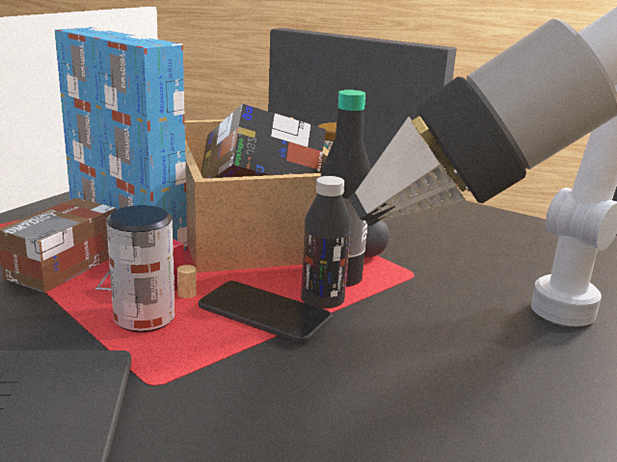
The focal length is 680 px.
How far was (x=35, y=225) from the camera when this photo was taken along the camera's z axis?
0.79 meters

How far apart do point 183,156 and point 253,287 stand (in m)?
0.19

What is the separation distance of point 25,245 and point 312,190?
1.134 ft

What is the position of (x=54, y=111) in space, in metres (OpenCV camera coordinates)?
(-0.473, -0.223, 1.245)

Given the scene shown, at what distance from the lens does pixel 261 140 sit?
0.90 metres

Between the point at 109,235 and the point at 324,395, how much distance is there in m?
0.27

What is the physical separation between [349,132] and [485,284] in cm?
26.5

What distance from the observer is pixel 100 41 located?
0.81m

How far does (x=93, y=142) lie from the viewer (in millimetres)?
885

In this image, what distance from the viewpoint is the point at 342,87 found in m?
2.55

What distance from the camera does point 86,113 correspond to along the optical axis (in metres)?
0.88

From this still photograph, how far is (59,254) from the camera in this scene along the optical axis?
784 millimetres

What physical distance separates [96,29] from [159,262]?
15.36 inches

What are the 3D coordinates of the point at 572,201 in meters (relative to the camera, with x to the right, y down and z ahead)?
(0.282, -0.031, 0.742)

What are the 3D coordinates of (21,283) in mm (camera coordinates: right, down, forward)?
(-339, 62, 789)

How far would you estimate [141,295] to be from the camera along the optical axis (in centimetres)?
68.9

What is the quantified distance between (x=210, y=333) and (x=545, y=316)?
375 mm

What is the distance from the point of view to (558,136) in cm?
42.6
